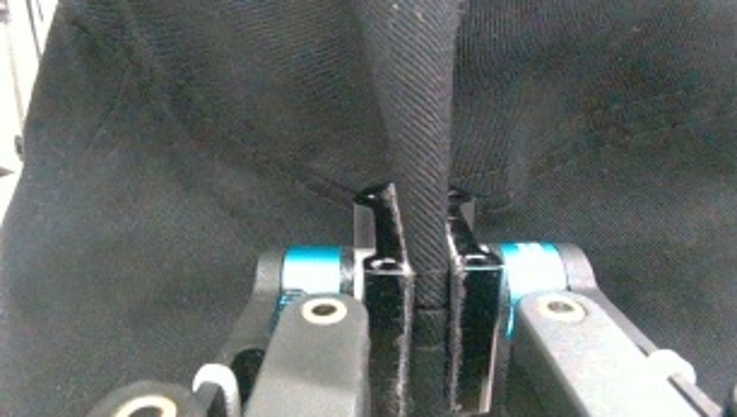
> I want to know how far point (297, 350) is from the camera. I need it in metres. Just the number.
0.066
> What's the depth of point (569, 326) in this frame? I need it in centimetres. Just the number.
7.0
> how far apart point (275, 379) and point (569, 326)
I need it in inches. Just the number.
1.5
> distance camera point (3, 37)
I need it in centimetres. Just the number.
181.5
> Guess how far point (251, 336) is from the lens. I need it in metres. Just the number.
0.074
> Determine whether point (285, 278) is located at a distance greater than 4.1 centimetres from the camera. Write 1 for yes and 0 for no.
1
